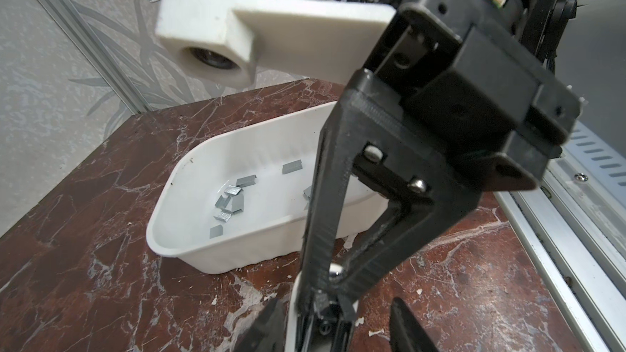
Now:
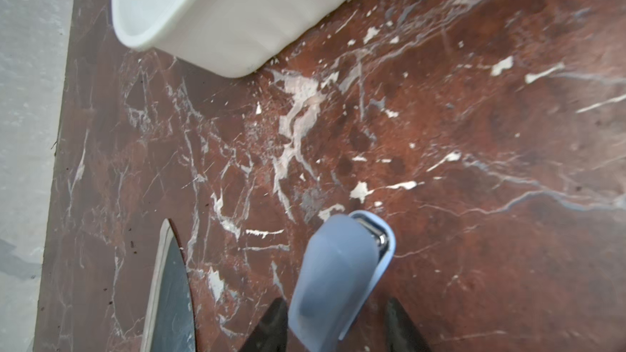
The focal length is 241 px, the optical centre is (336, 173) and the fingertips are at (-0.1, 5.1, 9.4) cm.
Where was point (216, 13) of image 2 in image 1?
[218, 250]
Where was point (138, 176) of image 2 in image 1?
[63, 331]
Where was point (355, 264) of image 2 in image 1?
out of view
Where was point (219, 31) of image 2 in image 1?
[214, 256]
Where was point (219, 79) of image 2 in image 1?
[193, 266]
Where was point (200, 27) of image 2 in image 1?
[205, 253]
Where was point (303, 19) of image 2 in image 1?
[264, 257]
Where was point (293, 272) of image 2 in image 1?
out of view
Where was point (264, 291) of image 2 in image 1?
out of view
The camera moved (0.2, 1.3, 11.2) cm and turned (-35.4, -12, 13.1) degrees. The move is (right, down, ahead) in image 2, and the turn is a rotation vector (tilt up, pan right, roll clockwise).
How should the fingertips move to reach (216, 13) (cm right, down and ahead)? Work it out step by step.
Match in image 1: (218, 250)
Lens distortion: small, but non-square pixels can throw off triangulation
Depth by eye ≈ 11.6 cm
Right of the camera ≈ -5.8 cm
Down from the camera ≈ -7.2 cm
From the fingertips = (right, down, depth) - fingertips = (-5.8, -7.2, 11.6) - (-0.1, 5.1, 9.4) = (-5.7, -12.3, 2.2) cm
Is that point where the fingertips would close? no
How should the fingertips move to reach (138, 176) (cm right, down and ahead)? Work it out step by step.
Match in image 1: (63, 331)
Lens distortion: small, but non-square pixels can throw off triangulation
Depth by eye ≈ 24.0 cm
Right of the camera = (x - centre x) · depth / focal length = (138 - 336) · 24.0 / 241 = -19.7 cm
Down from the camera = (y - centre y) · depth / focal length = (176 - 173) · 24.0 / 241 = 0.3 cm
From the fingertips = (right, down, depth) - fingertips = (-19.7, 0.3, 24.0) - (-0.1, 5.1, 9.4) = (-19.6, -4.8, 14.6) cm
Is that point where the fingertips would close? no
